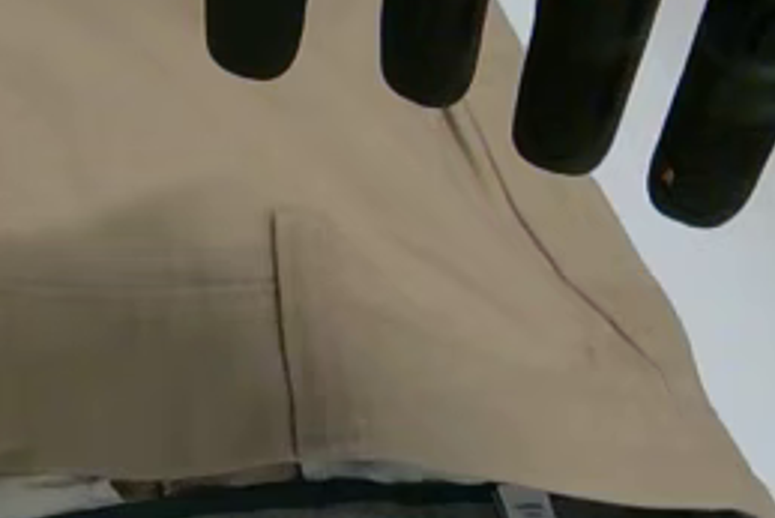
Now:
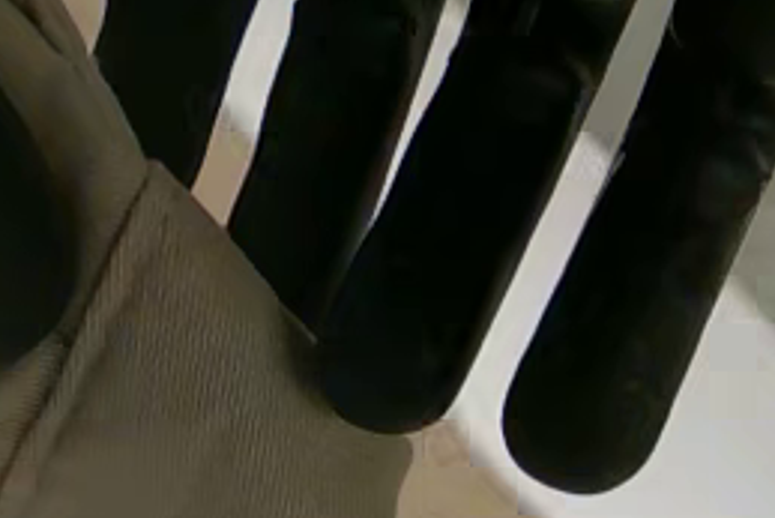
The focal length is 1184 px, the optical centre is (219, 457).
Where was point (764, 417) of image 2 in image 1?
out of view
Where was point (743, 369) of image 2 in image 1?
out of view
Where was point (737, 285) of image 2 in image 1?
out of view
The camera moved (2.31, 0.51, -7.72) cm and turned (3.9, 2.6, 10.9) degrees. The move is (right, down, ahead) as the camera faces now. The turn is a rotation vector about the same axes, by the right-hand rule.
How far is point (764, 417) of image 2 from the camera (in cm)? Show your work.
Same point in image 1: out of view, so can't triangulate
Depth ≈ 62.2 cm
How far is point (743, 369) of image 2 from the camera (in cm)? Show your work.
Same point in image 1: out of view, so can't triangulate
Depth ≈ 65.2 cm
